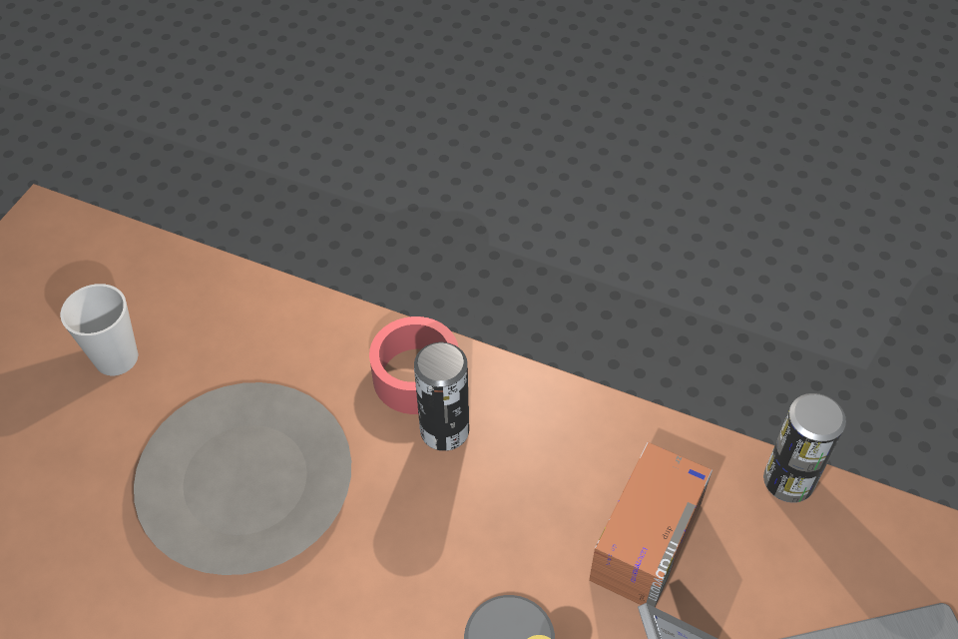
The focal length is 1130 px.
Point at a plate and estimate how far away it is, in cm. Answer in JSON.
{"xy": [242, 478], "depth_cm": 118.1}
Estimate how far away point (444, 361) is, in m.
1.110
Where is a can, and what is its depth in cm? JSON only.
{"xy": [442, 395], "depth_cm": 111.1}
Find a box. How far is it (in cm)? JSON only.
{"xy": [649, 525], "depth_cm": 106.7}
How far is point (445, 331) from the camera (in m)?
1.237
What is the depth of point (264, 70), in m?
2.892
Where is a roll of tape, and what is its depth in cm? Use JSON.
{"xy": [397, 343], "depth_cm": 126.2}
